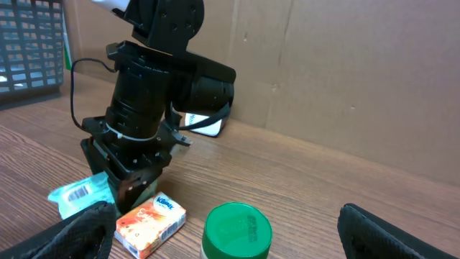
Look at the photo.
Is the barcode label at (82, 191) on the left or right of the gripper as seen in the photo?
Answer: left
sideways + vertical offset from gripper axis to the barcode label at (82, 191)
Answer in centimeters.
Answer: 16.4 centimeters left; 10.1 centimeters down
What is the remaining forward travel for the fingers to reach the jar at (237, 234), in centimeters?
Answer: 8.3 centimeters
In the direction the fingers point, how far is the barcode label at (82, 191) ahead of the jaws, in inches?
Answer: 5.3 inches
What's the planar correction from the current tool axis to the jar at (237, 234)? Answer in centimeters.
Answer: 0.8 centimeters right; 10.6 centimeters down
